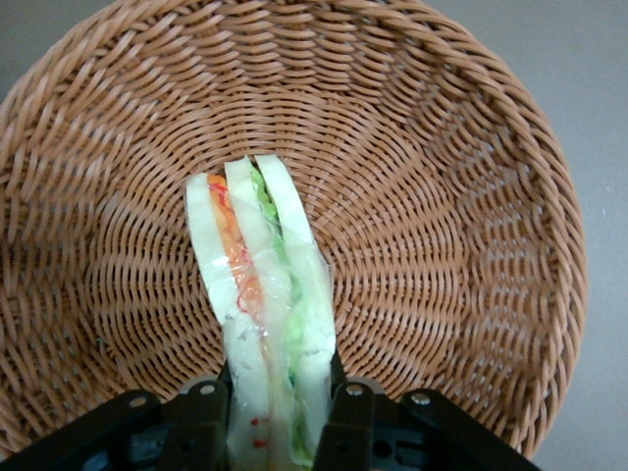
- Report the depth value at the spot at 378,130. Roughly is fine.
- About 21 cm.
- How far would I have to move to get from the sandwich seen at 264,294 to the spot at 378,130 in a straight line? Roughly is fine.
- About 12 cm.
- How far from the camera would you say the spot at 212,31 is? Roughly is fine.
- About 18 cm.
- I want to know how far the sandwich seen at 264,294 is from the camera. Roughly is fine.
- About 14 cm.
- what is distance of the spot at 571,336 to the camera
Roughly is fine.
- About 18 cm.
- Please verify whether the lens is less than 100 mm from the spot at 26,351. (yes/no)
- No.
